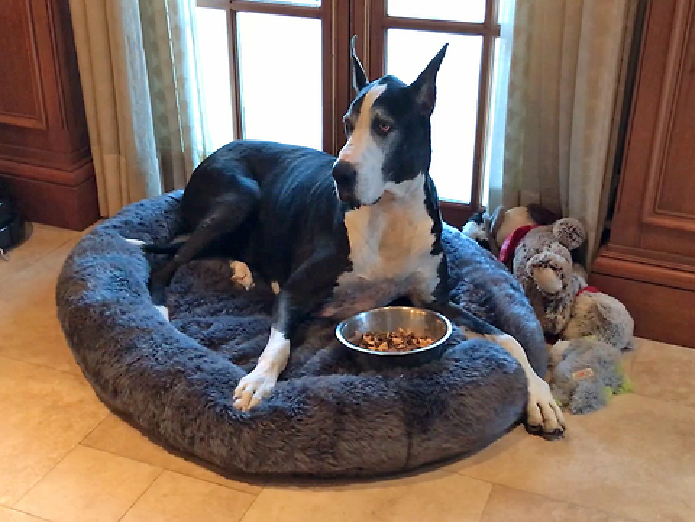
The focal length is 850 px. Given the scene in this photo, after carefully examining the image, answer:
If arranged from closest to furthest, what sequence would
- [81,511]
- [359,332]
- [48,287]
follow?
[81,511] < [359,332] < [48,287]

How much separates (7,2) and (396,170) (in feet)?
5.25

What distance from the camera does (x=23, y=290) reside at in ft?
8.57

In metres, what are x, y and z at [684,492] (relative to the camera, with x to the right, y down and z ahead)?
(0.73, 0.50, 1.82)

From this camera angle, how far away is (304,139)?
301cm

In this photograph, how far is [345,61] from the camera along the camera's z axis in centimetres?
271

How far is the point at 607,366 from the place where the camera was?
2.17 metres

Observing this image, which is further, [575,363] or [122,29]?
[122,29]

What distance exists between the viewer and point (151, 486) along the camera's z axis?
6.00ft

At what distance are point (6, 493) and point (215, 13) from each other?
5.70 ft

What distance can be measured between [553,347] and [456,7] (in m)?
1.06

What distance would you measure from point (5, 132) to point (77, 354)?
3.93 feet

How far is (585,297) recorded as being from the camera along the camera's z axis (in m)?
2.33

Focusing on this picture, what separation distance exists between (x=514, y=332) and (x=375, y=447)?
559 millimetres

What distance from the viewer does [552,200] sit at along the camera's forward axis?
100 inches

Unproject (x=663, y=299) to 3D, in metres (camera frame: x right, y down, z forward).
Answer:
(0.87, 0.11, 2.33)

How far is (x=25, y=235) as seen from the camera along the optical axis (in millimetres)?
2969

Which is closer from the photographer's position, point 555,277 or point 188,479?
point 188,479

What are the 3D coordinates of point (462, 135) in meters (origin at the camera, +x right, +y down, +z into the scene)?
(0.38, -0.41, 2.78)

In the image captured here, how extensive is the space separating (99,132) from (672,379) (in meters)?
1.98

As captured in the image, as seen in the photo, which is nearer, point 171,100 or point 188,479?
point 188,479

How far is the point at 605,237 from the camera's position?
8.16 ft

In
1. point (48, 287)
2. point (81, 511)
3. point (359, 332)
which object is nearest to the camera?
point (81, 511)
